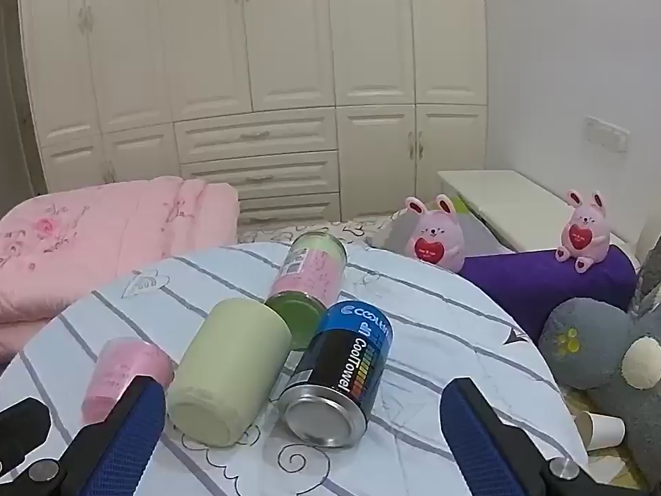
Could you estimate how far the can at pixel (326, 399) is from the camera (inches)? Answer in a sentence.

It's 10.9 inches away.

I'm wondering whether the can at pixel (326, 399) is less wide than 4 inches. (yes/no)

Yes

